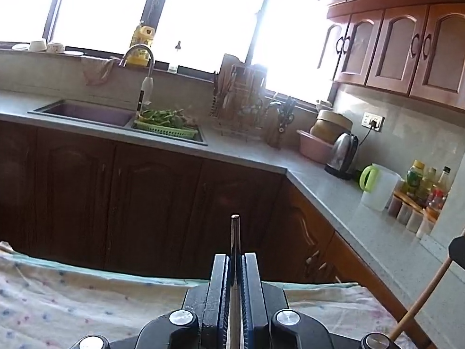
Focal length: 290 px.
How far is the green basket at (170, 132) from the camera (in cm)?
126.9
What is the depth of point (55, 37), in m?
1.43
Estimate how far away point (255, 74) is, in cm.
141.4
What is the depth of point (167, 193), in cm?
118.2
